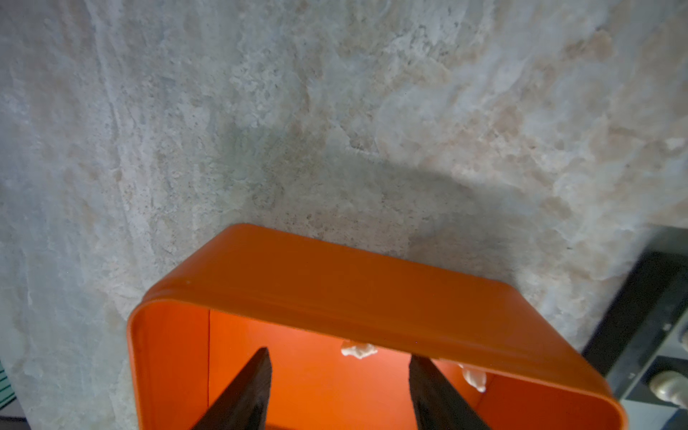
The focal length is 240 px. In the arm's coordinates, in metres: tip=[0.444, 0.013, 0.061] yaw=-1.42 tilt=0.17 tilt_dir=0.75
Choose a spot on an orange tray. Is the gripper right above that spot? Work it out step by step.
Orange tray: pixel (283, 291)
Going straight down, the gripper lands at: (345, 284)
Offset right in the image: about -0.019 m
Offset up in the image: about 0.027 m, after correcting for the viewing angle (in raw pixels, the point is below the landing spot)
Image right, in the arm's axes = (cos(yaw), sin(yaw)) = (cos(-1.42), sin(-1.42)) = (0.150, -0.989)
Image up, in the arm's axes = (-sin(yaw), cos(yaw)) = (0.989, 0.150)
Move = offset right * image right + offset up * image up = -0.019 * (0.150, -0.989) + 0.027 * (0.989, 0.150) = (0.024, 0.023) m
New position = tip + move = (0.444, 0.013) + (0.024, 0.023) = (0.468, 0.036) m
Length of the move = sqrt(0.024^2 + 0.023^2) = 0.033 m
Lined up (within 0.02 m)? 0.033 >= 0.02, so no
